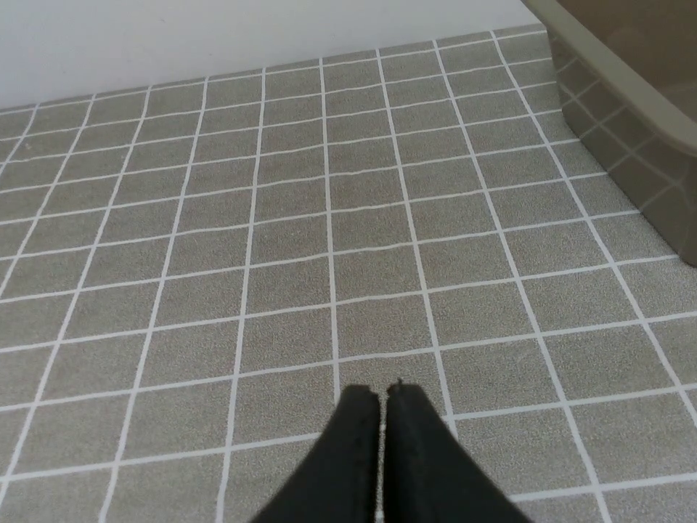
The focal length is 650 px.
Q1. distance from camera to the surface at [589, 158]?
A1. approximately 40.2 centimeters

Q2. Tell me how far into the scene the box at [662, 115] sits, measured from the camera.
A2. approximately 25.9 centimeters

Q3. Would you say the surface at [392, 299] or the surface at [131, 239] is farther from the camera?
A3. the surface at [131, 239]

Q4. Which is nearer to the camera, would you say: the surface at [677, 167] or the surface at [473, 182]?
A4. the surface at [677, 167]

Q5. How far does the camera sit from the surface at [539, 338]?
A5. approximately 30.0 centimeters

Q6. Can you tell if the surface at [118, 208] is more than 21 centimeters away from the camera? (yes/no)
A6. yes

